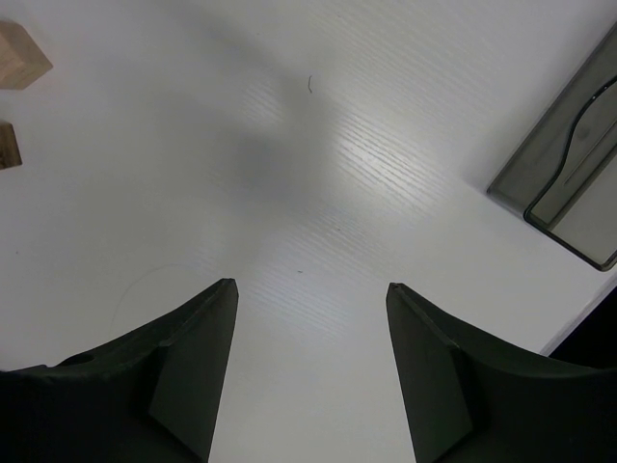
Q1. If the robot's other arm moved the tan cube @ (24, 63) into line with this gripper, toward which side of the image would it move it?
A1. Right

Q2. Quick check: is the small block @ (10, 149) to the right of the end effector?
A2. No

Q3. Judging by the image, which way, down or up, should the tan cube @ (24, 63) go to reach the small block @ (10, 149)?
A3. Down

